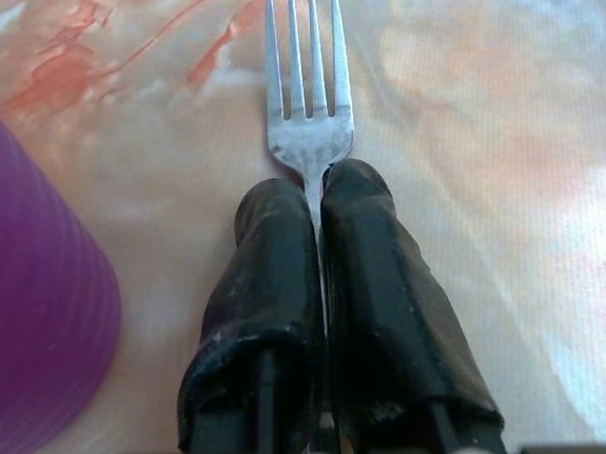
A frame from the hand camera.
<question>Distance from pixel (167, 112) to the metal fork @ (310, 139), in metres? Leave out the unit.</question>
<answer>0.047</answer>
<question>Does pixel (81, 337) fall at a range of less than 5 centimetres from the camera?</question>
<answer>No.</answer>
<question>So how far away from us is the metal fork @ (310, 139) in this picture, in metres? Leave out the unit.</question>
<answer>0.123</answer>
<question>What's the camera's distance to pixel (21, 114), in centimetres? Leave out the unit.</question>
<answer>14.0</answer>
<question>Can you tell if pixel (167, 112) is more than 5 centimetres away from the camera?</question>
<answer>Yes.</answer>
